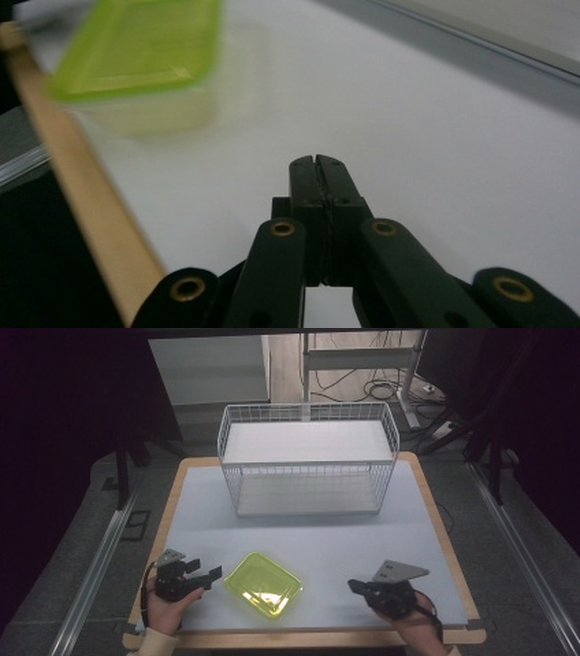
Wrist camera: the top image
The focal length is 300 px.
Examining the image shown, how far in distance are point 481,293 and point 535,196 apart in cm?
16.2

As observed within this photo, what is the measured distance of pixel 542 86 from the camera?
0.731 feet

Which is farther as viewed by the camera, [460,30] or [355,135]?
[460,30]

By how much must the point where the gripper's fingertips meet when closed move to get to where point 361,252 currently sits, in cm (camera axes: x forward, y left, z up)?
(-4.4, -0.8, -1.4)

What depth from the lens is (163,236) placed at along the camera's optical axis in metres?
0.178

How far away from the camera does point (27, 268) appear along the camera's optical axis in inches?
10.17

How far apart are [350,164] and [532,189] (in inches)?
4.24

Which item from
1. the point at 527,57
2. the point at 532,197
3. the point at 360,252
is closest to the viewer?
the point at 360,252

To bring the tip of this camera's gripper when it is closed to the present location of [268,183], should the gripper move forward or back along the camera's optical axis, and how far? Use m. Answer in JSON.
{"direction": "forward", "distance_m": 0.080}

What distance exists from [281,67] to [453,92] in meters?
0.141

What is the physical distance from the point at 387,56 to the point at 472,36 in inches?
3.13

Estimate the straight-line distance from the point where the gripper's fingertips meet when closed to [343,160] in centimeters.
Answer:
9.1

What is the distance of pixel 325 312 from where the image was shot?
14.7 cm

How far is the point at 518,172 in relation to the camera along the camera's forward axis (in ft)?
0.601

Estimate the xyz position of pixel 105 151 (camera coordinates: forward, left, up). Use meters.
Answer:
(0.220, 0.136, 0.009)

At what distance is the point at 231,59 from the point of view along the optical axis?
0.274m

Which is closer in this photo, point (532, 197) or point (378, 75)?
point (532, 197)

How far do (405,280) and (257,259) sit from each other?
2.9cm

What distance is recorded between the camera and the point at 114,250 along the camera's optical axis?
17.7 centimetres

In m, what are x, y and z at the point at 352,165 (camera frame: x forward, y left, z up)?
(0.196, -0.041, -0.002)

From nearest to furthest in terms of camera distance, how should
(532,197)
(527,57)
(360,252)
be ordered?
(360,252) → (532,197) → (527,57)

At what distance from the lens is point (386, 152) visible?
200mm

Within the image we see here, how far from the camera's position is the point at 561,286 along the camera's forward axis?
0.477 feet

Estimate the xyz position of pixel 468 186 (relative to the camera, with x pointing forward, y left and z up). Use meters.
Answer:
(0.180, -0.109, -0.014)

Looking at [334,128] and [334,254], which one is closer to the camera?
[334,254]

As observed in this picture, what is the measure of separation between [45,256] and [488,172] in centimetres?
36.1

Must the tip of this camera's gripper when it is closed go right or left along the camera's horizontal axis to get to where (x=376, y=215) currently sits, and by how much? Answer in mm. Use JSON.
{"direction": "right", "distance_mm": 42}
